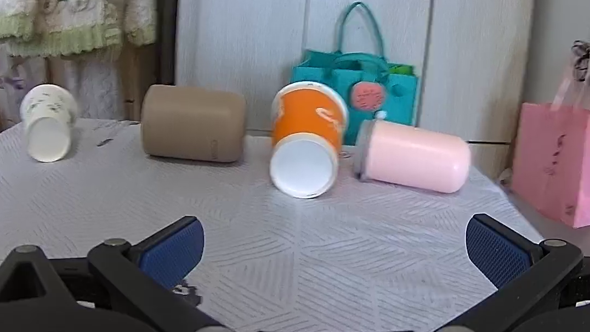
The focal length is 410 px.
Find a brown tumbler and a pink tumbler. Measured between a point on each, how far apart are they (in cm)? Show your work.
Brown tumbler: at (193, 123), depth ≈ 38.8 cm
Pink tumbler: at (414, 151), depth ≈ 40.0 cm
Offset across the image ≈ 22.0 cm
Depth offset = 40.0 − 38.8 = 1.2 cm
Straight-line distance = √(offset across the image² + depth offset²) = √(22.0² + 1.2²) = 22.0 cm
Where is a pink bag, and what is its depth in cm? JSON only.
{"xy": [562, 167], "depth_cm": 87.1}
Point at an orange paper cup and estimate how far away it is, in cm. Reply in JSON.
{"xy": [308, 140], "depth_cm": 35.4}
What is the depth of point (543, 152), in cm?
97.1
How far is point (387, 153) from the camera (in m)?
0.401
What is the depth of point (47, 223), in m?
0.256
